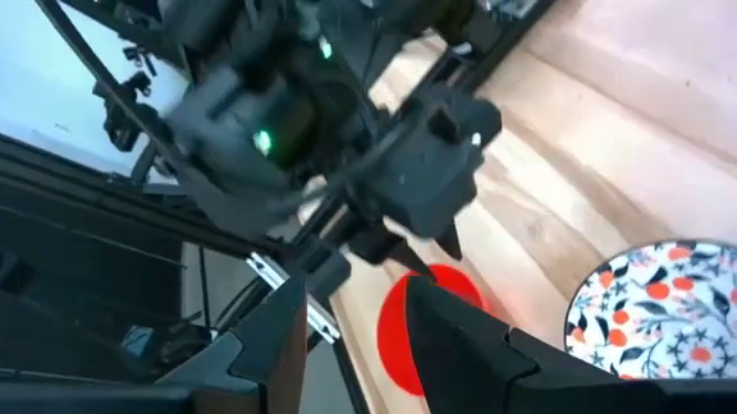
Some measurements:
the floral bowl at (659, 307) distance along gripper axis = 13.8 cm
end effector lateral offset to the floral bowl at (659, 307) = right: 20.7 cm
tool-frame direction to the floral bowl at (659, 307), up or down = down
